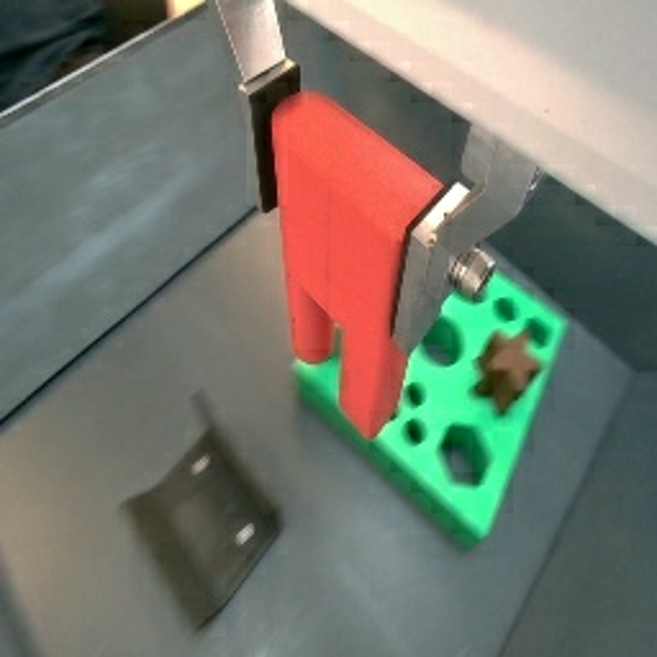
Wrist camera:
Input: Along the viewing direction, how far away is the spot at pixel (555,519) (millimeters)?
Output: 428 millimeters
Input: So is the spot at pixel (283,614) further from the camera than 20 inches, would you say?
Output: No
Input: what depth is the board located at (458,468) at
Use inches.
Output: 18 inches
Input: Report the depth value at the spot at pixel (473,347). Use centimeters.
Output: 45 centimeters
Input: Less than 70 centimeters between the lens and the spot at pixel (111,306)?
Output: Yes
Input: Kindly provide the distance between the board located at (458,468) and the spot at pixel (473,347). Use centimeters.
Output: 10 centimeters
